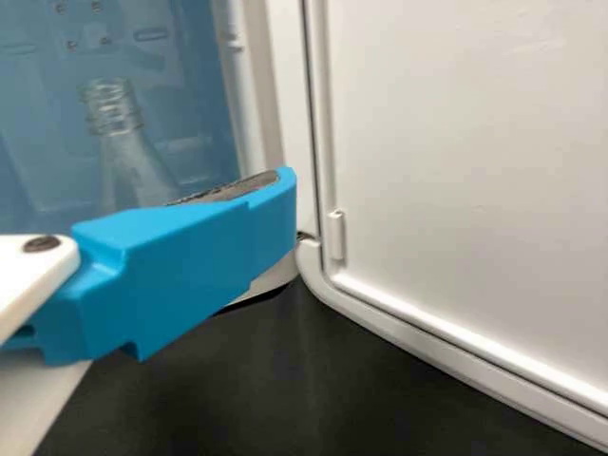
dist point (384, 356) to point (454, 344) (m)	0.050
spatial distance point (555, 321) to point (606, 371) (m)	0.028
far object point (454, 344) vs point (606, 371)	point (454, 344)
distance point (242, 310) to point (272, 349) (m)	0.049
